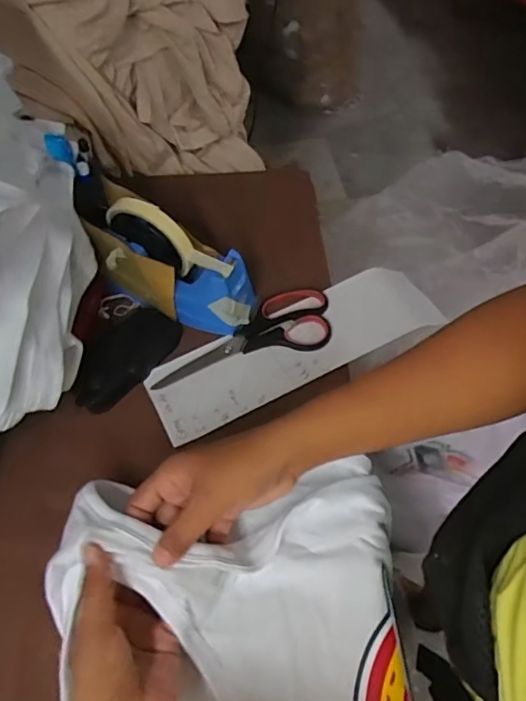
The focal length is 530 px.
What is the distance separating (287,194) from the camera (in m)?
0.597

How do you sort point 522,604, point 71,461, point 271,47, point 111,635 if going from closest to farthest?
point 522,604 → point 111,635 → point 71,461 → point 271,47

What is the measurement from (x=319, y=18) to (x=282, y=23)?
0.108 metres

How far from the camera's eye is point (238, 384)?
0.498 meters

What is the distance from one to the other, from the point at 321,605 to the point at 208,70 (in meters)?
0.591

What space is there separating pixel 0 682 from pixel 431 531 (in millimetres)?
749

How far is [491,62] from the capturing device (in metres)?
1.912

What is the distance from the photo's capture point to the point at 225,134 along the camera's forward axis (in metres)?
0.711

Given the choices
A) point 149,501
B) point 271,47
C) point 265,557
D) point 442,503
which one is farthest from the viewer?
point 271,47

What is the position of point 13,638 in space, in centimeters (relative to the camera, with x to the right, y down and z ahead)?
(-18.9, 21.8, 40.5)

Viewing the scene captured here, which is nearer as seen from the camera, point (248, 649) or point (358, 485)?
point (248, 649)

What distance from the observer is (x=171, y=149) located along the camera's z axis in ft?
2.149

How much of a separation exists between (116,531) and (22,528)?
12.4cm

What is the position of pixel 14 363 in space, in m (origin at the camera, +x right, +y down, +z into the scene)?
(-0.173, 0.009, 0.371)

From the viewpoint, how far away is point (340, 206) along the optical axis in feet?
5.388

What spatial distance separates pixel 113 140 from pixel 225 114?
173 millimetres

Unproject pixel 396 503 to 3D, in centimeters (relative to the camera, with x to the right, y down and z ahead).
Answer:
(22.4, 25.8, 89.9)

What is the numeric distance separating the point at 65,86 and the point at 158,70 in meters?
0.134

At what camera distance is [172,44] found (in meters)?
0.601

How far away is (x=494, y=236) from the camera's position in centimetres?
79.8

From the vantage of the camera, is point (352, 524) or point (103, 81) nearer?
point (352, 524)

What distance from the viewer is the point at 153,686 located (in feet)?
1.098

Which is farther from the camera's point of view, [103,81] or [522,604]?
[103,81]
